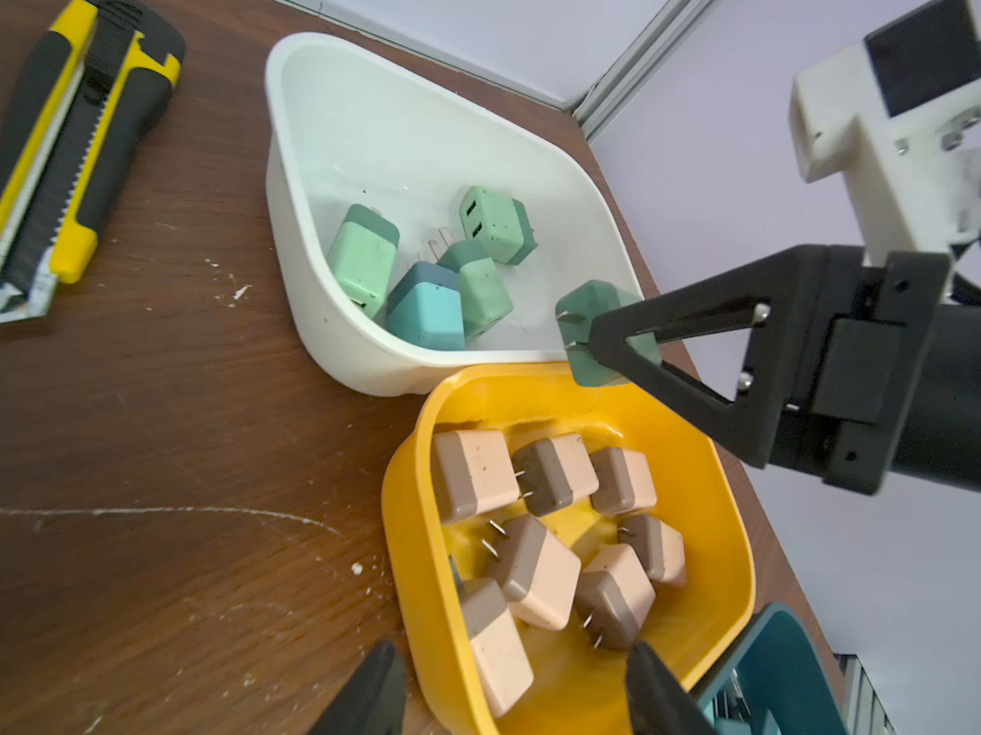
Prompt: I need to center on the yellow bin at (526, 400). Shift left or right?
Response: right

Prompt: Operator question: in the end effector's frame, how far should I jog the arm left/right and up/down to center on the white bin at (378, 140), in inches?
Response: 3.1 left, then 4.2 up

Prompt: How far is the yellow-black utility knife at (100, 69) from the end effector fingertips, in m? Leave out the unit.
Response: 0.266

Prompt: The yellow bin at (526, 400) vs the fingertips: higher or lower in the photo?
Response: higher

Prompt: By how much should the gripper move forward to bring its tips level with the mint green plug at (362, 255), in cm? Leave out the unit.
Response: 14.7

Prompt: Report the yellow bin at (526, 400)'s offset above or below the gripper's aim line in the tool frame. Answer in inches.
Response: 0.9 down

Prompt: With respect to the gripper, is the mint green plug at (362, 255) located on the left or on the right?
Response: left

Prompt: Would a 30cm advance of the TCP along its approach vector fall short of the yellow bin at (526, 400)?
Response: no

